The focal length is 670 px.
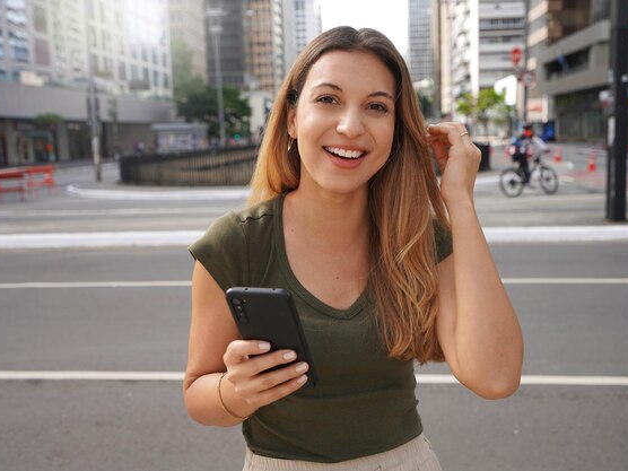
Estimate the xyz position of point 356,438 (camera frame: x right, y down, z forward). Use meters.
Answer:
(0.11, 0.53, 1.73)

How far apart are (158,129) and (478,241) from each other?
4950 centimetres

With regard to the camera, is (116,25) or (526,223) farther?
(116,25)

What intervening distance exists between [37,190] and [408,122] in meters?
29.1

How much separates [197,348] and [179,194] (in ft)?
67.0

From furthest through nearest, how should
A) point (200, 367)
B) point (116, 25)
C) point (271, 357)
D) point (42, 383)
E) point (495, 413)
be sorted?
point (116, 25) > point (42, 383) > point (495, 413) > point (200, 367) > point (271, 357)

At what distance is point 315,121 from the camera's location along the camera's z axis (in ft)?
5.77

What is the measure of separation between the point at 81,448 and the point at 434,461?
2.80 meters

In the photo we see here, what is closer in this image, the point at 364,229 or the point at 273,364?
the point at 273,364

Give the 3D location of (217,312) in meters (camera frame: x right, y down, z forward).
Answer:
(-0.25, 0.20, 1.74)

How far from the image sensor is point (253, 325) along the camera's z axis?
1.49 meters

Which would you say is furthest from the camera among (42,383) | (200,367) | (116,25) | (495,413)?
(116,25)

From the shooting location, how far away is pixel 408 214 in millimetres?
1894

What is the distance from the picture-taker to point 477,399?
447 cm

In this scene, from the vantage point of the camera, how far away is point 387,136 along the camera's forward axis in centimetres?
180

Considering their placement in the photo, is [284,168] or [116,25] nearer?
[284,168]

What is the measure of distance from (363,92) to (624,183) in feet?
36.9

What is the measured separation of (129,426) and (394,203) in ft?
9.85

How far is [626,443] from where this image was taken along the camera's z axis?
3793 millimetres

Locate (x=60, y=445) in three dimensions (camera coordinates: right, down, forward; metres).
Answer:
(-1.51, 1.25, 4.01)

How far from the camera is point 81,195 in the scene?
24413mm

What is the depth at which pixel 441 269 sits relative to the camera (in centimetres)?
186

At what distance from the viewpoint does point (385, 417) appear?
176 centimetres
